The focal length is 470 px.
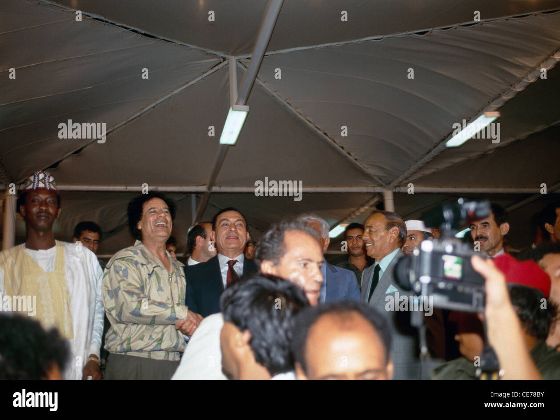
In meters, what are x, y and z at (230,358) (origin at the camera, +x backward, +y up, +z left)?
(-1.30, -0.41, 0.14)

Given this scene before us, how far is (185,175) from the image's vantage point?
20.8 ft

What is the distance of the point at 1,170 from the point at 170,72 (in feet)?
7.76

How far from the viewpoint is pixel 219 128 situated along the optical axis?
5443 mm

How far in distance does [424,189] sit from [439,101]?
2.15 metres

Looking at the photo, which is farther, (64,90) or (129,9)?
(64,90)

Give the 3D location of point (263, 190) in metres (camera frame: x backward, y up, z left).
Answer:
(-6.76, 0.29, 0.24)

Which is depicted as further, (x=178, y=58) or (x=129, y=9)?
(x=178, y=58)

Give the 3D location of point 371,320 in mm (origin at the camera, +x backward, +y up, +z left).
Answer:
(-1181, -278, -229)

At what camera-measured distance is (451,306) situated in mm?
1348

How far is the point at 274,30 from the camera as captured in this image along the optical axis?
3801mm

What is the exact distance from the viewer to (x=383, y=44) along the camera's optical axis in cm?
399

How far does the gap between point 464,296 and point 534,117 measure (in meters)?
4.79

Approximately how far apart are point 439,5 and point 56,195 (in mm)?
2990

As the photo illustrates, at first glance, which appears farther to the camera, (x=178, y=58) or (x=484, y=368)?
(x=178, y=58)

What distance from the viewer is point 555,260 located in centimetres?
177

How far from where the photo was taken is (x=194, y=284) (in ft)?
9.23

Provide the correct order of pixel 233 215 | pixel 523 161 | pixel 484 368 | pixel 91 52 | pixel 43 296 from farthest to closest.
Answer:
pixel 523 161, pixel 91 52, pixel 233 215, pixel 43 296, pixel 484 368

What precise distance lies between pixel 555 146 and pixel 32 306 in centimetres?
629

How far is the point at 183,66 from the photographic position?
14.2 feet

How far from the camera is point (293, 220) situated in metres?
2.03

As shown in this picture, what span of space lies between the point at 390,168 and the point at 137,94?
10.6 ft

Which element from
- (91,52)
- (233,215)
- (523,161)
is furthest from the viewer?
(523,161)
